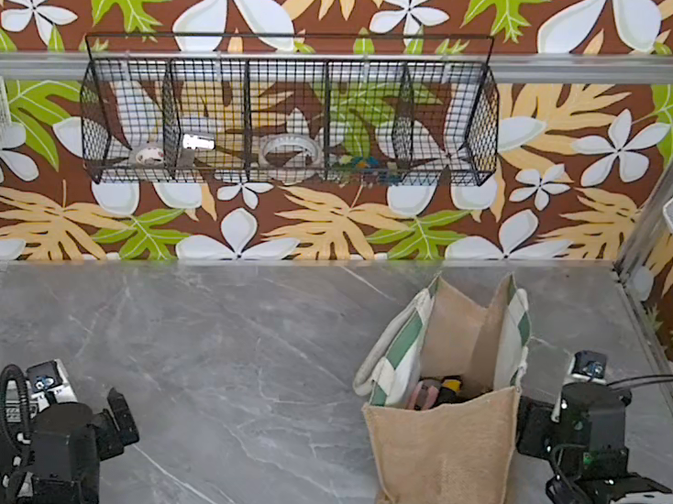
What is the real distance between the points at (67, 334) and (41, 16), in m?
0.485
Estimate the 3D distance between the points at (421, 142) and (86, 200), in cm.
56.9
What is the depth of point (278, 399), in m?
1.047
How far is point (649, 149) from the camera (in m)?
1.078
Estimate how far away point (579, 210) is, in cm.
116.6
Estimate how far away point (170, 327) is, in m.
1.139
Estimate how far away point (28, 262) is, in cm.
126.3
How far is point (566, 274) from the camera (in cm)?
122.4
